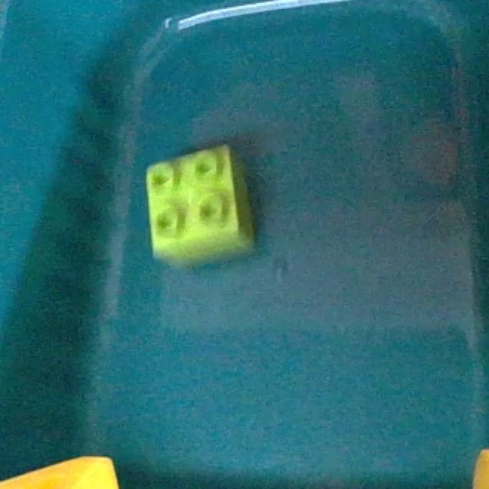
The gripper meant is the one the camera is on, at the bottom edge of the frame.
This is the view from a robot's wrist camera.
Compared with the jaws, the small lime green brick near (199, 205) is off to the left.
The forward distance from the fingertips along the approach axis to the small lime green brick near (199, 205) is 12 cm.
